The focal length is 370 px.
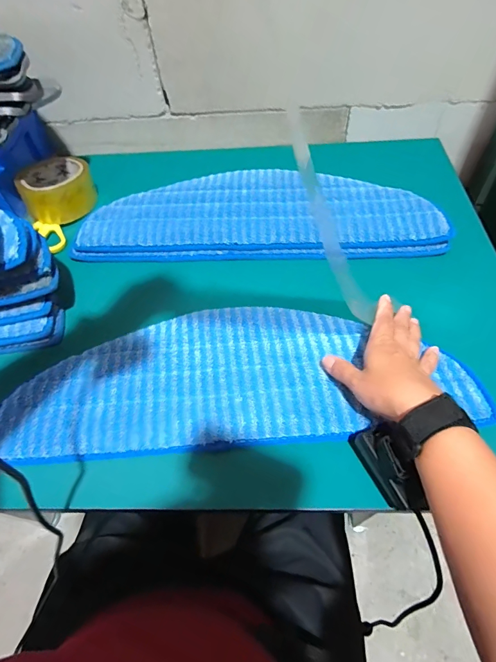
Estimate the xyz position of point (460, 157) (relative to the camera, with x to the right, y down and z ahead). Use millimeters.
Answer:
(394, -321, 687)

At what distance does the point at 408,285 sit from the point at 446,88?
33.6cm

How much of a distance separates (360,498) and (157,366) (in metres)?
0.24

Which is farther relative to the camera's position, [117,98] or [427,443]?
[117,98]

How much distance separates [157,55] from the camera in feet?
1.83

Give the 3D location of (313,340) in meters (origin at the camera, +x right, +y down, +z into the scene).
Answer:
(0.074, 0.011, 0.421)

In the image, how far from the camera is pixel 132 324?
484mm

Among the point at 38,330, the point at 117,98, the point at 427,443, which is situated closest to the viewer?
the point at 427,443

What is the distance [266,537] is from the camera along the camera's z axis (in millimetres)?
512

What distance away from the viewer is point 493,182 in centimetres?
74.1

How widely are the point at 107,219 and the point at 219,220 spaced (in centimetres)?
16.2

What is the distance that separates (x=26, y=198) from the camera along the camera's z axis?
0.54 m

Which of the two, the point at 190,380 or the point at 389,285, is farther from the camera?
the point at 389,285

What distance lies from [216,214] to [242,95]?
0.24m

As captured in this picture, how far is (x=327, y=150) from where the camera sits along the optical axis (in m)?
0.67

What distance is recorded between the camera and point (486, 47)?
548mm

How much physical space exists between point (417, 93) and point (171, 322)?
0.55m

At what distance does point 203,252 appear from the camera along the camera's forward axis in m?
0.51

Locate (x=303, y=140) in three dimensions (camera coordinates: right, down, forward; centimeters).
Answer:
(9.8, -33.5, 65.5)

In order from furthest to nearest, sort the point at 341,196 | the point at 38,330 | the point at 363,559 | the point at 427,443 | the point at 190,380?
the point at 363,559 > the point at 341,196 > the point at 38,330 > the point at 190,380 > the point at 427,443

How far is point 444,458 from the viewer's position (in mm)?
266

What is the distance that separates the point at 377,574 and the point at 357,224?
850 millimetres

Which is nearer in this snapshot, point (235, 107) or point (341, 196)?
point (341, 196)
